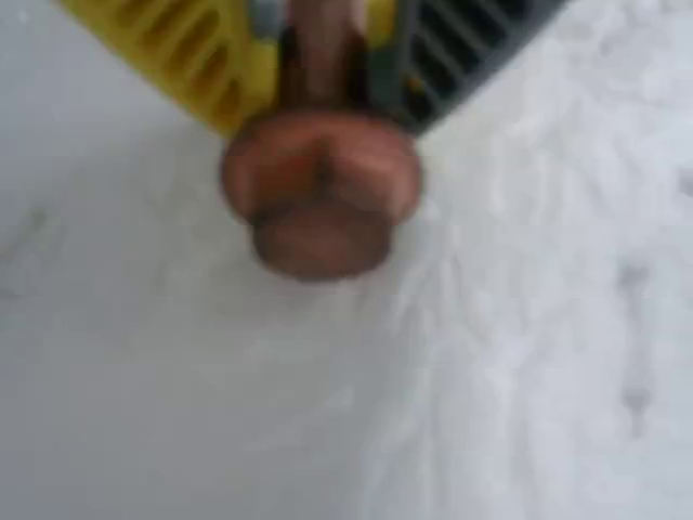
Guess how far the surface at (235, 108) is from the lens.
(a) 5 cm
(b) 9 cm
(b) 9 cm
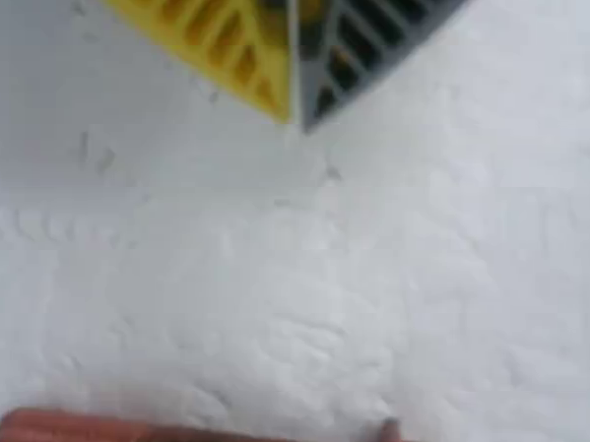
Guess how far the bolt at (204, 437) is from the lens.
(a) 25 cm
(b) 14 cm
(c) 4 cm
(d) 8 cm
(b) 14 cm
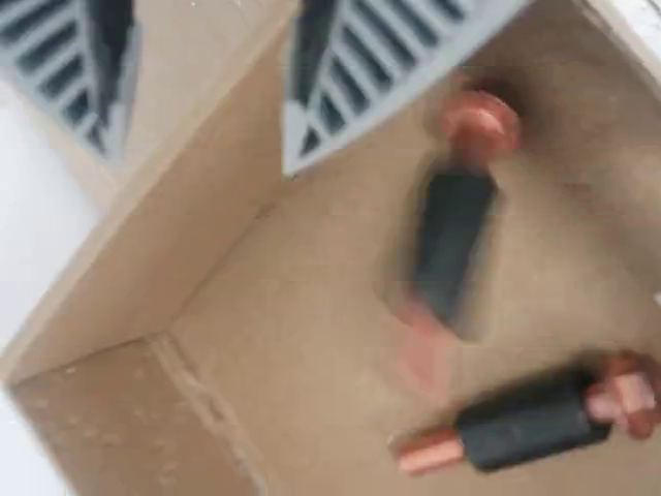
Guess how far the surface at (198, 301) is from the lens.
(a) 24 cm
(b) 38 cm
(c) 59 cm
(d) 15 cm
(a) 24 cm
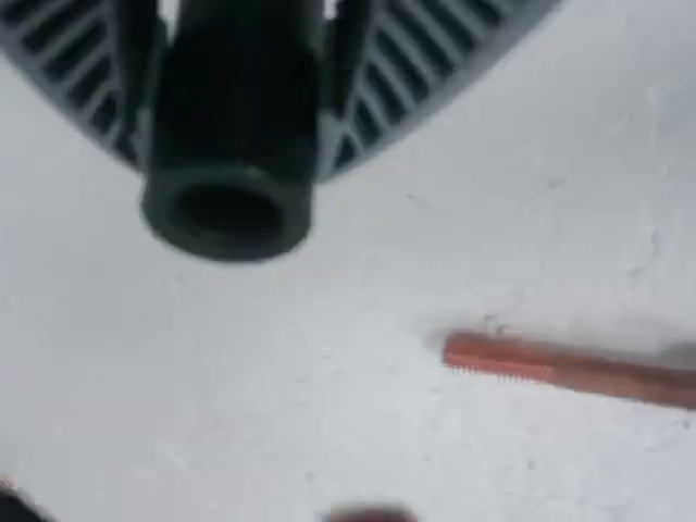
Guess how far the surface at (371, 507) is from the lens.
(a) 13 cm
(b) 20 cm
(c) 31 cm
(d) 9 cm
(b) 20 cm
